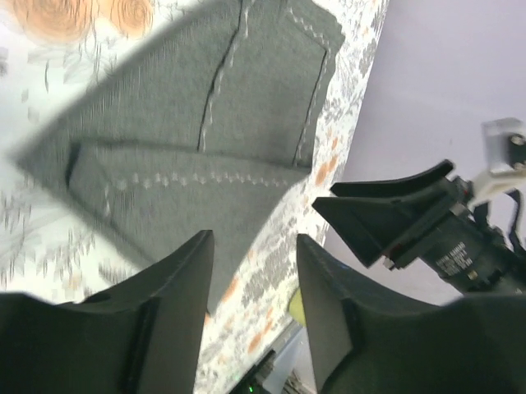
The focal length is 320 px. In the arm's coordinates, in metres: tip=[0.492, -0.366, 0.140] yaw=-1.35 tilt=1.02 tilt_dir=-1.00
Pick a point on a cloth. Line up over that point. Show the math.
Cloth: at (158, 163)
Going straight down, the gripper lands at: (109, 176)
Offset right in the picture ≈ 0.036 m
Offset up in the picture ≈ -0.005 m, after correcting for the viewing angle (in raw pixels, the point is above the landing spot)
Picture right, in the arm's axes = (cos(yaw), sin(yaw)) = (cos(-1.35), sin(-1.35)) = (0.219, -0.976)
Picture up, in the arm's axes = (-sin(yaw), cos(yaw)) = (0.976, 0.219)
Move = offset right × picture right + offset up × picture up = 0.036 × (0.219, -0.976) + (-0.005) × (0.976, 0.219) = (0.003, -0.036) m
Goal = tip + move = (0.492, -0.366) + (0.003, -0.036) = (0.495, -0.402) m
Distance to move = √(0.003² + (-0.036)²) = 0.036 m
Already lined up (within 0.02 m)? 0.036 ≥ 0.02, so no
